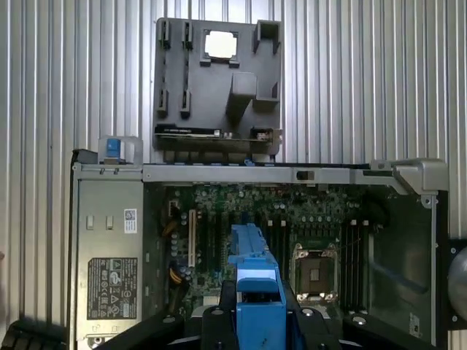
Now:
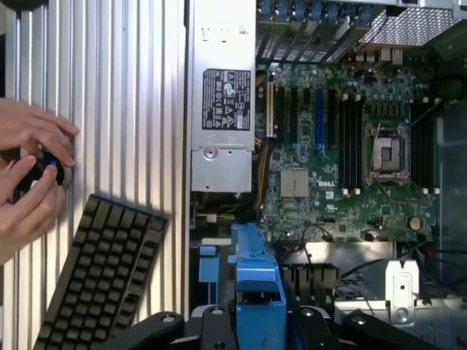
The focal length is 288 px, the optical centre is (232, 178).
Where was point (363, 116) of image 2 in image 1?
[291, 237]
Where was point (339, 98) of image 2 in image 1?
[266, 221]
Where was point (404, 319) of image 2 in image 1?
out of view
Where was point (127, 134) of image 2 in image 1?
[51, 258]
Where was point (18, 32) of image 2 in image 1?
out of view
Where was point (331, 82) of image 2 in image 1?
[258, 203]
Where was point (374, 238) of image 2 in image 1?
out of view
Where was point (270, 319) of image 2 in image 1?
moved
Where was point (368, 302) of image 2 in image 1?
out of view
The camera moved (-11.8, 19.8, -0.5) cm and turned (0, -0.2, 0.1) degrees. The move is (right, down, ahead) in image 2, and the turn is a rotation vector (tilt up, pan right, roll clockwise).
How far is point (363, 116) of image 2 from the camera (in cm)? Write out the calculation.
In image 1: (291, 237)
Lens distortion: small
Without the rotation = (291, 237) rotated by (0, 0.2, -0.1) degrees = (292, 237)
Parallax in y = 237 - 116 = 121 px
Pixels from centre = 237 - 178 = 59 px
Depth = (focal length * move down - pixels from centre * move ahead) / parallax = (288 * 19.8 - 59 * (-0.5)) / 121 = (5702.4 - (-29.5)) / 121 = 5731.9 / 121 = 47.4 cm
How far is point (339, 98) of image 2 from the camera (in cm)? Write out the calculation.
In image 1: (266, 221)
Lens distortion: small
Without the rotation = (266, 221) rotated by (0, 0.2, -0.1) degrees = (267, 221)
Parallax in y = 221 - 98 = 123 px
Pixels from centre = 221 - 178 = 43 px
Depth = (focal length * move down - pixels from centre * move ahead) / parallax = (288 * 19.8 - 43 * (-0.5)) / 123 = (5702.4 - (-21.5)) / 123 = 5723.9 / 123 = 46.5 cm
